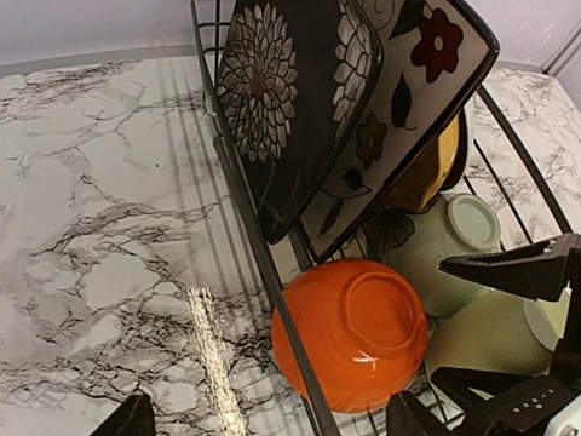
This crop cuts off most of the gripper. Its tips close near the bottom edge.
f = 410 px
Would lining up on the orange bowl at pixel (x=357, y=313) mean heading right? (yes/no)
Yes.
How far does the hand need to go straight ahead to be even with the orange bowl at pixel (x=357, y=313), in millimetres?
131
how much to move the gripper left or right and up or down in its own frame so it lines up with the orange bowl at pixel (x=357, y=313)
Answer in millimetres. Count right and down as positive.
(55, 74)
